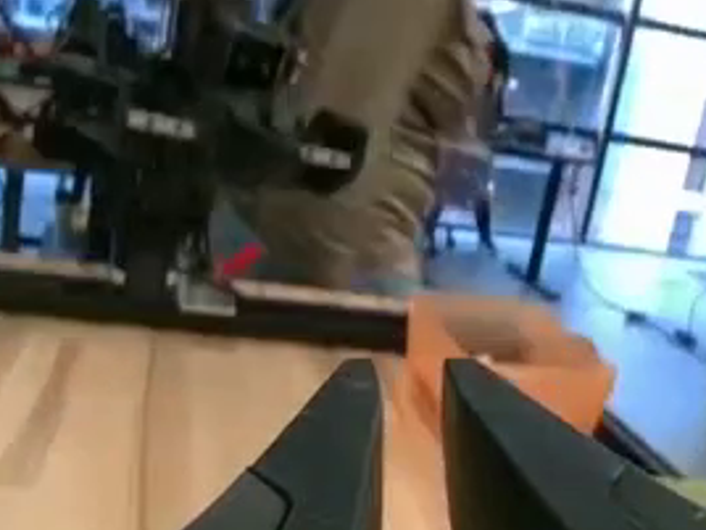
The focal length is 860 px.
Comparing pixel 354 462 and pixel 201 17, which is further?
pixel 201 17

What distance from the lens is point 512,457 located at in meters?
0.079

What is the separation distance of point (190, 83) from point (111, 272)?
0.256 metres

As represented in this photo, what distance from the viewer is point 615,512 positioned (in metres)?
0.068

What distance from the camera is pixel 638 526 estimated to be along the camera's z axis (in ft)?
0.215

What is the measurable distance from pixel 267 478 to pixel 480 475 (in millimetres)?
25

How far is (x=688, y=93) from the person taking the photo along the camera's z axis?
5.110 meters

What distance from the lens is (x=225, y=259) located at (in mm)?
811

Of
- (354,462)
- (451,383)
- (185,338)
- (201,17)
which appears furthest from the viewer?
(185,338)

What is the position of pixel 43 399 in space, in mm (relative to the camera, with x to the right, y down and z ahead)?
(-209, 90, 578)

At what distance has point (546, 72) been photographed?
5.058 meters

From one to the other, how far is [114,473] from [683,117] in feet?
17.035

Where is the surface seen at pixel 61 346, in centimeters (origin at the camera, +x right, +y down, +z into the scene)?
(-22.8, 6.4, 67.3)

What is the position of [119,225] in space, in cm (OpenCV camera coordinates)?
(-19.9, -3.4, 73.4)

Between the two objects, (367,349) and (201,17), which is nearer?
(201,17)

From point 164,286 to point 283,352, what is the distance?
0.389 feet

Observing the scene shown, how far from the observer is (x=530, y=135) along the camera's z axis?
488.9 centimetres

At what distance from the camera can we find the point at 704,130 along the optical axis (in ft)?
16.895

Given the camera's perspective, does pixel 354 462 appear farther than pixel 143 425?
No

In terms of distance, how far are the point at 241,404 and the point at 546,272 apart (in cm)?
445.3

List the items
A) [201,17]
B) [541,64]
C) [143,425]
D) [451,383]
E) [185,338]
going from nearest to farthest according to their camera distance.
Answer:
[451,383], [143,425], [201,17], [185,338], [541,64]

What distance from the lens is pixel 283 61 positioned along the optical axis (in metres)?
0.613
